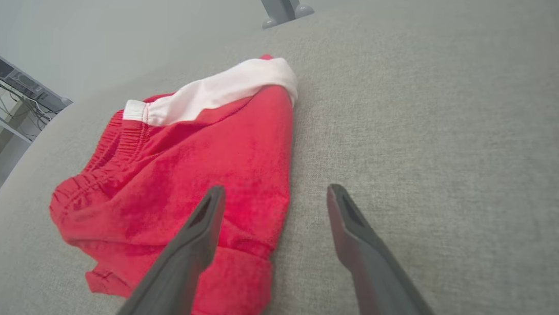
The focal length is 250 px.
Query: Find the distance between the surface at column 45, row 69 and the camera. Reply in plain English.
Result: Depth: 87.4cm.
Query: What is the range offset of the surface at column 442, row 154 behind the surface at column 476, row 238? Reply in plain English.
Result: About 2.4cm further away.
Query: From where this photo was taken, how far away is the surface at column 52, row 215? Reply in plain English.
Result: The camera is 14.6cm from the surface at column 52, row 215.
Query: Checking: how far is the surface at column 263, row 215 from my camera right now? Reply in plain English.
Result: The depth is 13.2cm.
